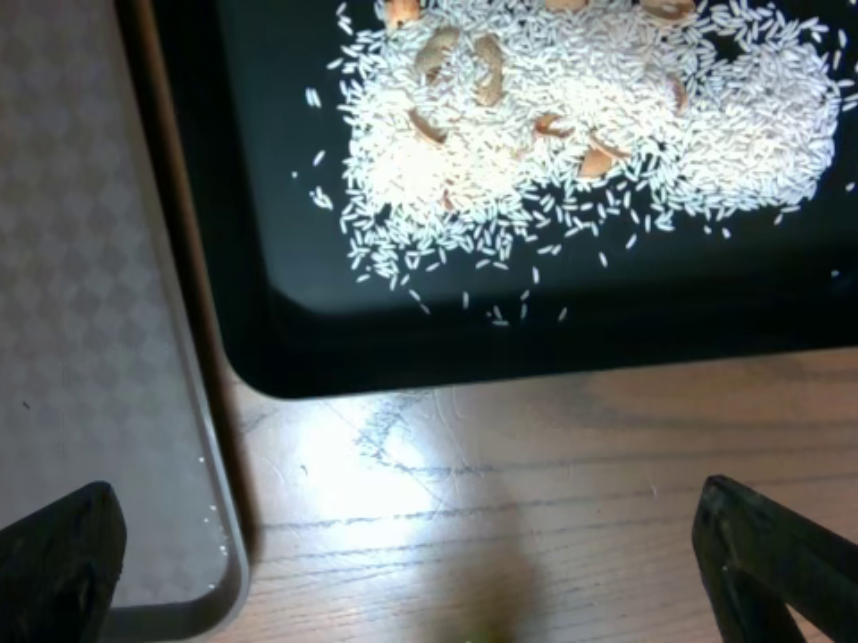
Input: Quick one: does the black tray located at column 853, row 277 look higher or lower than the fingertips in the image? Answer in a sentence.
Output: In the image, the black tray located at column 853, row 277 appears higher than the fingertips.
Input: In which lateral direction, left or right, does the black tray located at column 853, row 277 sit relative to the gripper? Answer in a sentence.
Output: I'm going with right.
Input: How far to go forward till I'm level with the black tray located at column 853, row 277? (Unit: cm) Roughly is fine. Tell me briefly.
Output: Roughly 15 centimeters ahead of the tips.
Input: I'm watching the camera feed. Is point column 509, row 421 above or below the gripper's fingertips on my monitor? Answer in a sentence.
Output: In the shot, point column 509, row 421 is above the gripper's fingertips.
